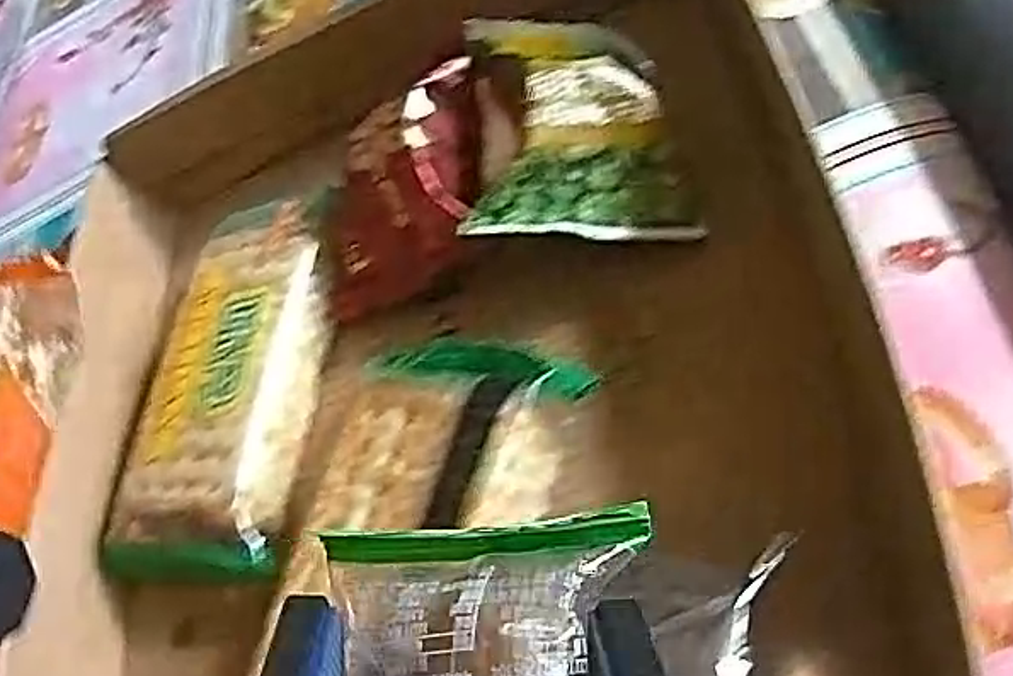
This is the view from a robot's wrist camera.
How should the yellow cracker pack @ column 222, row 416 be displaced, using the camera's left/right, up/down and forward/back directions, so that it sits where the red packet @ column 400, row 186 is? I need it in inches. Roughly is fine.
Right: 2 inches, up: 2 inches and back: 0 inches
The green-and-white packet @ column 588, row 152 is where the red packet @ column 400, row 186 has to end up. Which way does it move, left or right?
Right
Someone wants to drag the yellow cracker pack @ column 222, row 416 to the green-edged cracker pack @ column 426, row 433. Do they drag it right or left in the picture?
Right
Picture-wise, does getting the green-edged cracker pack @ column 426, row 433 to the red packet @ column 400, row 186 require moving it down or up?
Up
